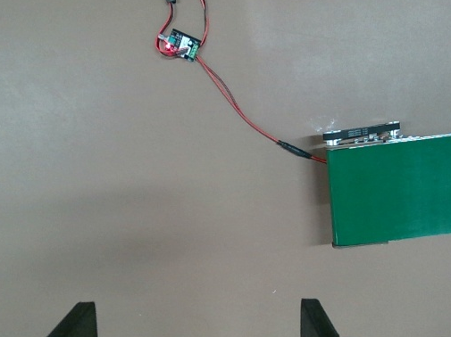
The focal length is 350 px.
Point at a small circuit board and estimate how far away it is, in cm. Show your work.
Location: (180, 42)
Edges: (167, 38), (196, 51)
Span in pixels = √((196 - 167)² + (51 - 38)²) = 32 px
Physical span ≈ 5.0 cm
Distance from the camera = focal length · physical span / span in pixels = 350 · 5.0 / 32 = 54.7 cm
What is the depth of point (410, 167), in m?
0.502
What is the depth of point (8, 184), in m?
0.603
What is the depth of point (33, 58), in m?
0.563
